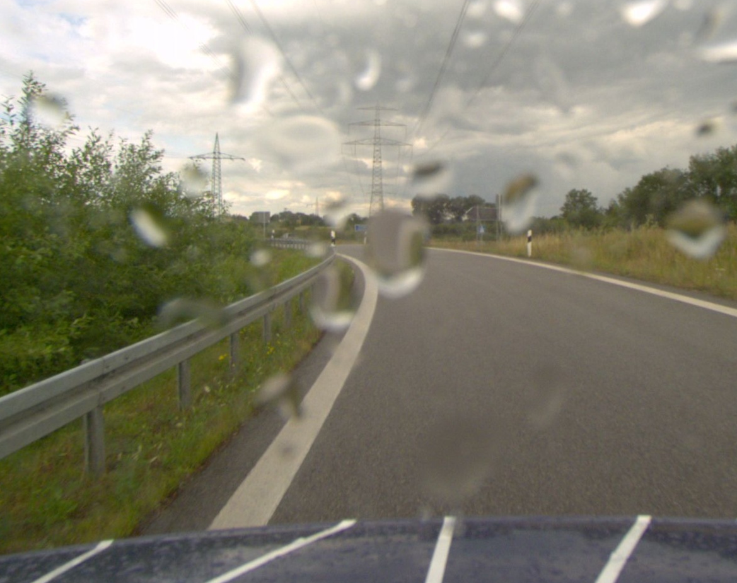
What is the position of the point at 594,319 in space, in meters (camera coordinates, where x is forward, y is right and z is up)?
(8.63, 3.58, -0.44)

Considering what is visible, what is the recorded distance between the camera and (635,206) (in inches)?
2160

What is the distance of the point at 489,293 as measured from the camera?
1241 centimetres

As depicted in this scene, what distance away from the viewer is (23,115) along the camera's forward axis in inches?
293

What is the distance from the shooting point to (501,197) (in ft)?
119

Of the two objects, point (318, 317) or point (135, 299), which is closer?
point (135, 299)

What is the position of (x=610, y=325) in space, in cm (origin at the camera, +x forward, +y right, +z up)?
(808, 360, -50)

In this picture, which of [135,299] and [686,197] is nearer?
[135,299]

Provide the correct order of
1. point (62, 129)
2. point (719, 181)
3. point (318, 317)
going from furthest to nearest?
point (719, 181)
point (318, 317)
point (62, 129)

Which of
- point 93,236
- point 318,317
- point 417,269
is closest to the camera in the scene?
point 93,236

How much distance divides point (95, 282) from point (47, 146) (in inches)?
96.1

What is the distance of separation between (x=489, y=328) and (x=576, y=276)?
6.94 meters

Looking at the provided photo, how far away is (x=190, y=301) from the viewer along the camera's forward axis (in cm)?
846

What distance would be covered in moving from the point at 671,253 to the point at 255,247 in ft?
81.4

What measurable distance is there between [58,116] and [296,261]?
68.9 ft

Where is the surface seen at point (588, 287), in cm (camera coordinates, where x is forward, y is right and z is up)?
(1229, 498, 8)

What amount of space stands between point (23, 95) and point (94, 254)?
250cm

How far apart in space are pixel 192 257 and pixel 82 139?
7.50 feet

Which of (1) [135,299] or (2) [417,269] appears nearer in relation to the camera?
(1) [135,299]

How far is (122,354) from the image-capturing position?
22.4ft

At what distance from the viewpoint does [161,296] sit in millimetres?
8854

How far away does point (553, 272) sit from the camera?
15.4m

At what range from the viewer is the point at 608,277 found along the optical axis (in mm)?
14139
